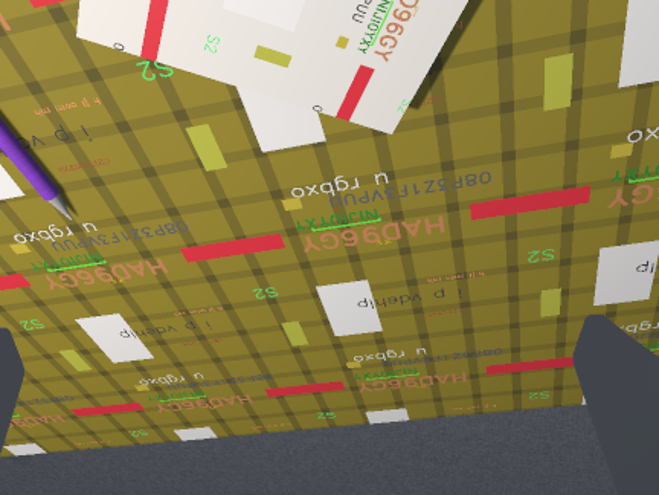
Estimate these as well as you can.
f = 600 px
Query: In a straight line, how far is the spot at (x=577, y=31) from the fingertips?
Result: Around 29.1cm
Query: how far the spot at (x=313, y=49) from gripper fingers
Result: Around 22.3cm
